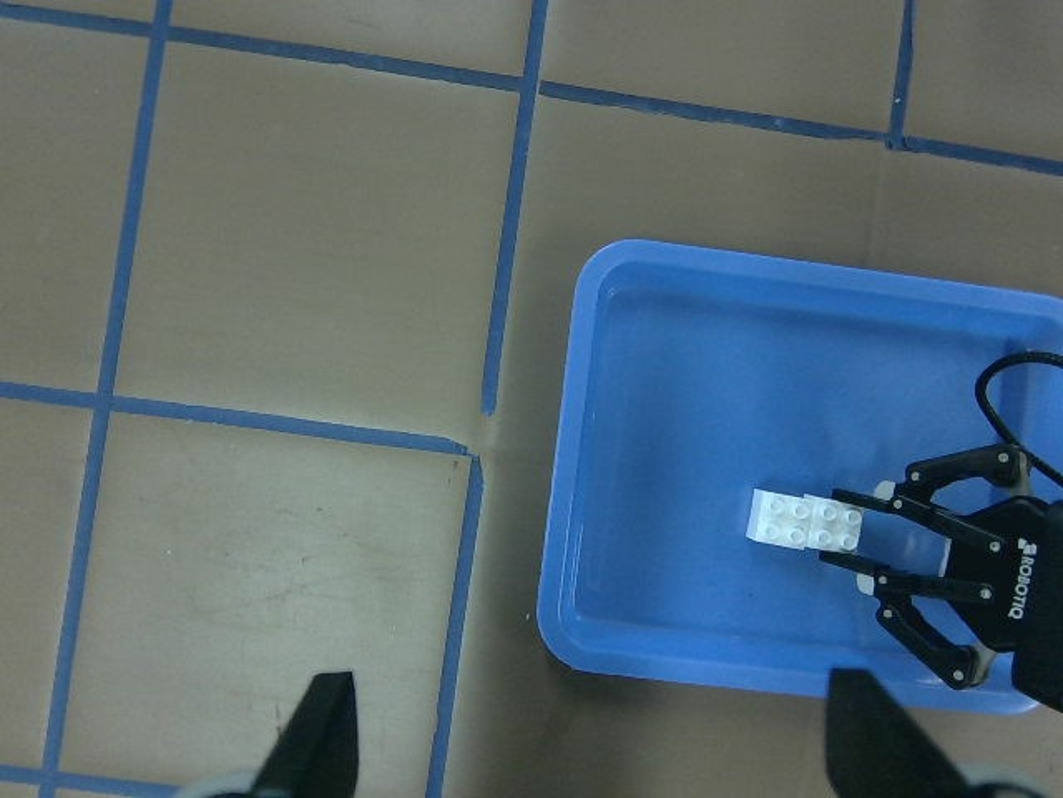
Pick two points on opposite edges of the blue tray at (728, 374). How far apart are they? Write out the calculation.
Real span ≈ 24.1 cm
Edge pixels: (781, 691), (829, 267)
Apparent span = sqrt((829 - 781)^2 + (691 - 267)^2) = 427 px
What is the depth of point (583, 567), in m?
0.478
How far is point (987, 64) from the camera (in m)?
0.491
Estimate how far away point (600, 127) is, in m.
0.481
